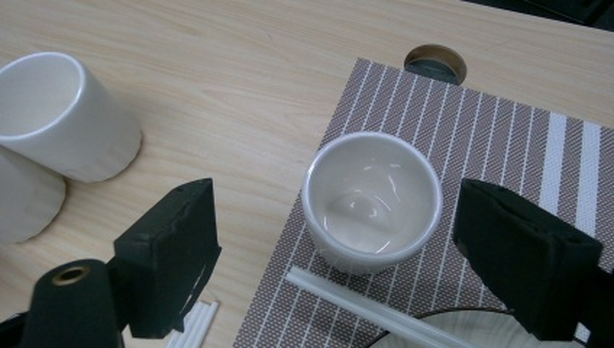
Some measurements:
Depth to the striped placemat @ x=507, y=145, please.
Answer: about 0.225m
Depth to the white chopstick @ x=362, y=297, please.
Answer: about 0.156m
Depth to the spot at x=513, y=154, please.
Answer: about 0.222m
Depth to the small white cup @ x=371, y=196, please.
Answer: about 0.211m
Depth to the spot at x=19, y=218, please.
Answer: about 0.192m
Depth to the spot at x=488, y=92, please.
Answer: about 0.245m
